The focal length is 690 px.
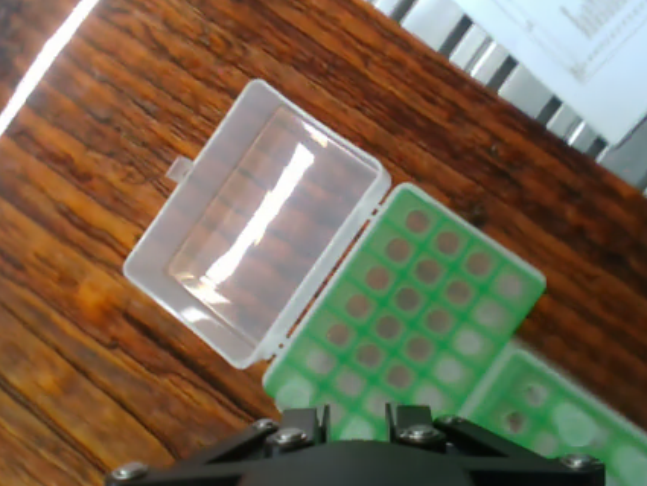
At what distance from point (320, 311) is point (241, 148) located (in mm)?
114

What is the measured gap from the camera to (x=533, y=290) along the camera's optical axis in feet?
1.065

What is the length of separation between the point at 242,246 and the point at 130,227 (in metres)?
0.080

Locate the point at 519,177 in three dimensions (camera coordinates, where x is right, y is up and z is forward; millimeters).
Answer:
(131, 44, 452)

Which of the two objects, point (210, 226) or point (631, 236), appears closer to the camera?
point (210, 226)

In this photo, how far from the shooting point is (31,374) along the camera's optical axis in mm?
495

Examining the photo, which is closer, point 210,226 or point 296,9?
point 210,226

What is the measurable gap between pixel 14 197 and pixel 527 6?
370 millimetres

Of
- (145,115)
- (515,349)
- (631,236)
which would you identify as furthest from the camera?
(145,115)

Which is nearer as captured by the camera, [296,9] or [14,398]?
[296,9]

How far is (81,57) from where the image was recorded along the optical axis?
1.569 ft

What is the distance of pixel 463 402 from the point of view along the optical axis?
0.329 meters

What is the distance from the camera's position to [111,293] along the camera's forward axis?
1.593ft

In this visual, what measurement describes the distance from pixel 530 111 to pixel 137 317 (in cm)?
30.1

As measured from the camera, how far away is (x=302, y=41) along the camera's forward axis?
462mm

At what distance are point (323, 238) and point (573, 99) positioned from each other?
190 mm

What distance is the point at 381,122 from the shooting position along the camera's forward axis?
45.9 cm

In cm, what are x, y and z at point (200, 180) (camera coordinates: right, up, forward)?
(-6.7, 3.4, 38.0)

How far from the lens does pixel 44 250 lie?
48.9cm

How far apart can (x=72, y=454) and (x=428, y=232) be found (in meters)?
0.317

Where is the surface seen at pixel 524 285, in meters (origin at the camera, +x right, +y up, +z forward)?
(0.096, -0.020, 0.325)

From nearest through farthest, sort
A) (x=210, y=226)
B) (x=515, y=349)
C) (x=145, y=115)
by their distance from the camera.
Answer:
1. (x=515, y=349)
2. (x=210, y=226)
3. (x=145, y=115)

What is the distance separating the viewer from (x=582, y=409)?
1.060 ft
